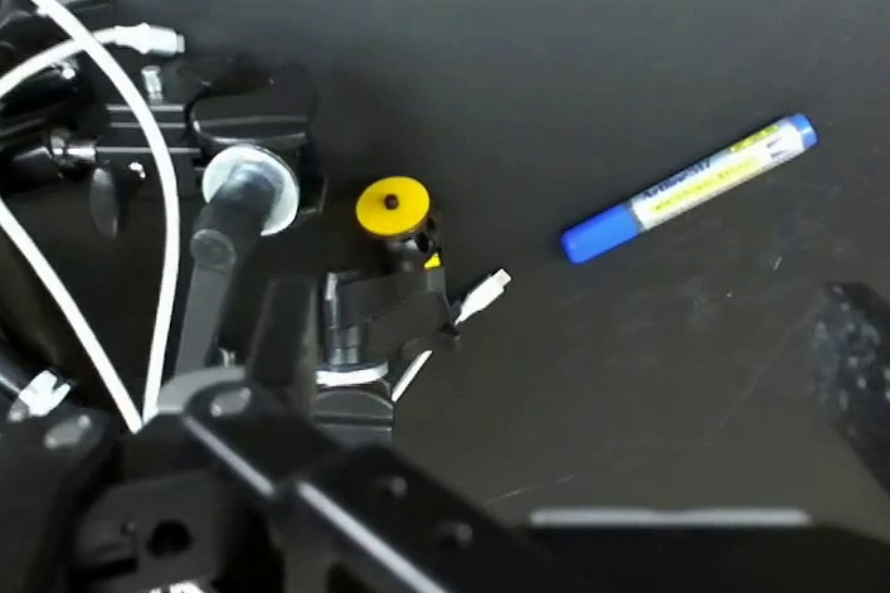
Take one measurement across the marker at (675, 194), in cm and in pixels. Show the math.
Actual size ≈ 13.3 cm
Endpoints: (564, 251), (812, 126)
Apparent size = √((812 − 564)² + (251 − 126)²) = 278 px
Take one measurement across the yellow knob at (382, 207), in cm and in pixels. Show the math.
Actual size ≈ 3.4 cm
Endpoints: (356, 207), (429, 207)
Apparent size = 429 − 356 = 73 px
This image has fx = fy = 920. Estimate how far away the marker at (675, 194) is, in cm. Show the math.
Distance from the camera = focal length × actual size ÷ apparent size = 920 × 13.3 ÷ 278 = 44.0 cm
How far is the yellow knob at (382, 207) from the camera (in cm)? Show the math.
Distance from the camera = focal length × actual size ÷ apparent size = 920 × 3.4 ÷ 73 = 42.8 cm
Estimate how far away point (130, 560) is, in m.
0.113
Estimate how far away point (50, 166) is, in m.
0.381
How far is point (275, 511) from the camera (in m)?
0.097
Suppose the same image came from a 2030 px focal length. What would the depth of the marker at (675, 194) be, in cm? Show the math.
Distance from the camera = focal length × actual size ÷ apparent size = 2030 × 13.3 ÷ 278 = 97.1 cm
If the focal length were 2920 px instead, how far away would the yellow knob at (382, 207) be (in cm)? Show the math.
Distance from the camera = focal length × actual size ÷ apparent size = 2920 × 3.4 ÷ 73 = 136.0 cm
